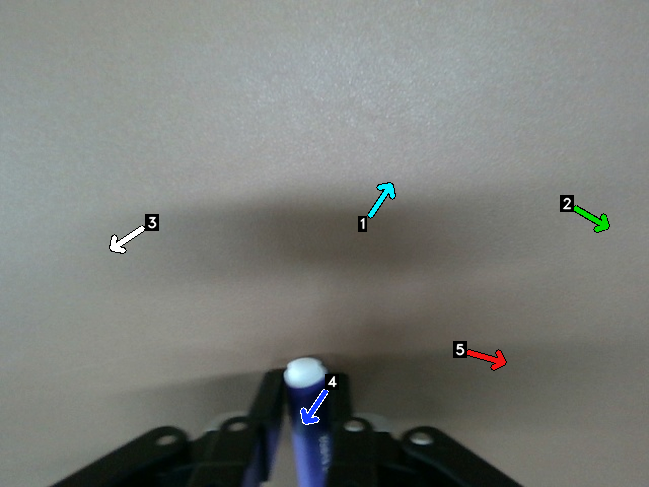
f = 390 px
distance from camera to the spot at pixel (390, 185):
13.5 cm.
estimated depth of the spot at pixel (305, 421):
14.1 cm.
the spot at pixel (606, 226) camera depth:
13.4 cm.
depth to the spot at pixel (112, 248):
14.5 cm.
